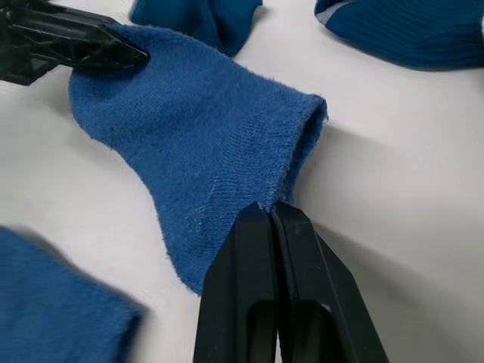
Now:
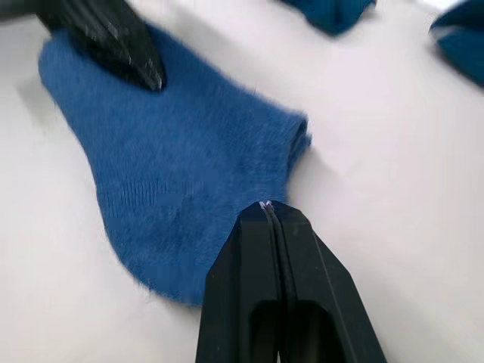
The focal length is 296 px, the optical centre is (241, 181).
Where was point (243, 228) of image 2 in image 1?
on the gripper
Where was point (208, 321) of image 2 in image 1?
on the gripper
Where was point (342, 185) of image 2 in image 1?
hidden
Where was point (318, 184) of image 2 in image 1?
hidden
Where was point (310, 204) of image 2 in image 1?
hidden
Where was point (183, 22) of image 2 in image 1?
hidden
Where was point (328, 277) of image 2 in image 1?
on the gripper
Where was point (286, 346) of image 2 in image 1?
on the gripper
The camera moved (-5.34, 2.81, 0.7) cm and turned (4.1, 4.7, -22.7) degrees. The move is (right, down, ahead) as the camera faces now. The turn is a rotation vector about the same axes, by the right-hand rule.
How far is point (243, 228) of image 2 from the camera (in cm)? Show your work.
Same point in image 1: it moves with the camera, so can't triangulate
Depth by eye: about 7.2 cm
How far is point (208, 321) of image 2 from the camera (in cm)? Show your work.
Same point in image 1: it moves with the camera, so can't triangulate
Depth by eye: about 5.6 cm
